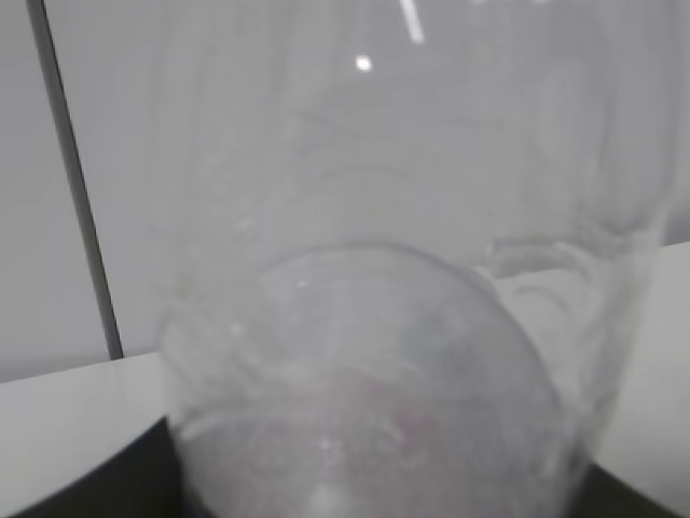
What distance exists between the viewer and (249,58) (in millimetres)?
309

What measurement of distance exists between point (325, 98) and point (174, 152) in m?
0.098

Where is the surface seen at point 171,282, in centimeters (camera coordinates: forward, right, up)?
(34.3, -11.2, -2.6)

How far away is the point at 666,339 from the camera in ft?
1.249

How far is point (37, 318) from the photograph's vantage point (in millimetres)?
337

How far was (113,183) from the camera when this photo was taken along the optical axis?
1.030 ft

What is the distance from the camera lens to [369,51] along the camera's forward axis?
331 millimetres

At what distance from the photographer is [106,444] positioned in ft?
0.969

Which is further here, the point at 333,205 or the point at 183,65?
the point at 333,205

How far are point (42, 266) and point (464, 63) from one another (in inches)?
11.60

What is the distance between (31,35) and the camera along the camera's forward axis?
0.883ft

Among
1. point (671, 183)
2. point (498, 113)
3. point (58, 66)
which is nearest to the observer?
point (58, 66)

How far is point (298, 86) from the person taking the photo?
326mm

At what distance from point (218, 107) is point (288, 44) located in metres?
0.055

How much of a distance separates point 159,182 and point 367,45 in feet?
0.501

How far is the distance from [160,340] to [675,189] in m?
0.463

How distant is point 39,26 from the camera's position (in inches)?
10.60

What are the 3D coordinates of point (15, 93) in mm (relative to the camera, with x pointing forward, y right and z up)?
(278, -171, 77)

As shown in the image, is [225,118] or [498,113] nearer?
[225,118]

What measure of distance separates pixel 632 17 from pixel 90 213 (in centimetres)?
39.5

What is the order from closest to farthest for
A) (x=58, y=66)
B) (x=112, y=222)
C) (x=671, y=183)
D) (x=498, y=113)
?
(x=58, y=66)
(x=112, y=222)
(x=498, y=113)
(x=671, y=183)

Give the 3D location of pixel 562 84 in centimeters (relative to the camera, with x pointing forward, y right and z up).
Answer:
(38.6, 15.7, 11.3)
